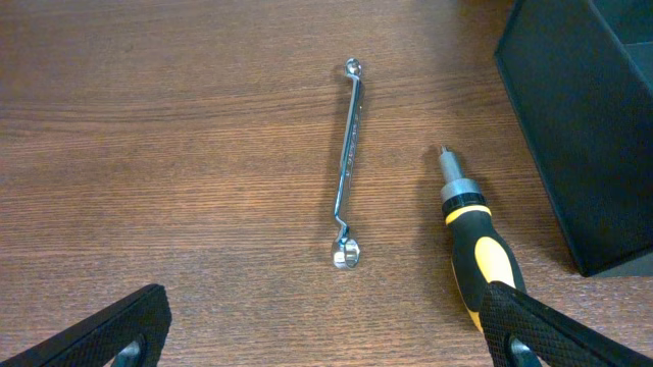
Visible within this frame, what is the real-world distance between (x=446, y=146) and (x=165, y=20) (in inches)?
11.66

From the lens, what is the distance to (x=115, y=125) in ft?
0.857

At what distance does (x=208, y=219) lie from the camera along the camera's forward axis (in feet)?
0.701

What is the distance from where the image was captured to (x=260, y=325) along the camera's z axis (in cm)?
18.0

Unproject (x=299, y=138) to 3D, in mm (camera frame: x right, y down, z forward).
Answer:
(-20, -33, 241)

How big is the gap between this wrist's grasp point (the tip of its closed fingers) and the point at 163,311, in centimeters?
4.5

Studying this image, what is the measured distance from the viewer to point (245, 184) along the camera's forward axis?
225 millimetres

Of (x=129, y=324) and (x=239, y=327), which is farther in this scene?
(x=239, y=327)

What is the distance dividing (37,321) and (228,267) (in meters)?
0.113

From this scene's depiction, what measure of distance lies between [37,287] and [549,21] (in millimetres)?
357

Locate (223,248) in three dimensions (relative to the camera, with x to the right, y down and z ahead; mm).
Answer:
(-63, 39, 203)

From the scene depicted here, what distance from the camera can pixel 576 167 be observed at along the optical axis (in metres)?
0.183

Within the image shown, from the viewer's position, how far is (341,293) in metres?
0.185

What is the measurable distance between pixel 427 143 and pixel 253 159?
12.2 centimetres

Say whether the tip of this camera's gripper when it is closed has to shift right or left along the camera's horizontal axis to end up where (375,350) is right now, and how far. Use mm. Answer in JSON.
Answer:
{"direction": "right", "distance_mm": 26}

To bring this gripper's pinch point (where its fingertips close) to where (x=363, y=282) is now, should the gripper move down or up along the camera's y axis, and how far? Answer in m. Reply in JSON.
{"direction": "down", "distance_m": 0.022}

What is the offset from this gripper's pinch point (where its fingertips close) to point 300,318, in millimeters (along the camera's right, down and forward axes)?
(-14, 40, 85)

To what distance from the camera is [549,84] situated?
20.8cm

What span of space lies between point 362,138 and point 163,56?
0.666 ft

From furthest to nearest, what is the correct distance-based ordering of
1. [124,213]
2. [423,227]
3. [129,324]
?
[124,213], [423,227], [129,324]

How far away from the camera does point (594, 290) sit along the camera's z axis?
0.175 m

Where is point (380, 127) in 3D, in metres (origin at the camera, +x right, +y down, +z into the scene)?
(0.038, -0.041, 0.240)

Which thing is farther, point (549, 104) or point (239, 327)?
point (549, 104)

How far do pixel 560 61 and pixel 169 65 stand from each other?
297 mm

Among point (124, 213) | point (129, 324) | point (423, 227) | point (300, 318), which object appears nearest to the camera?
point (129, 324)

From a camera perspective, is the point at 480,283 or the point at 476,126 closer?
the point at 480,283

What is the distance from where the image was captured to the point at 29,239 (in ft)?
0.712
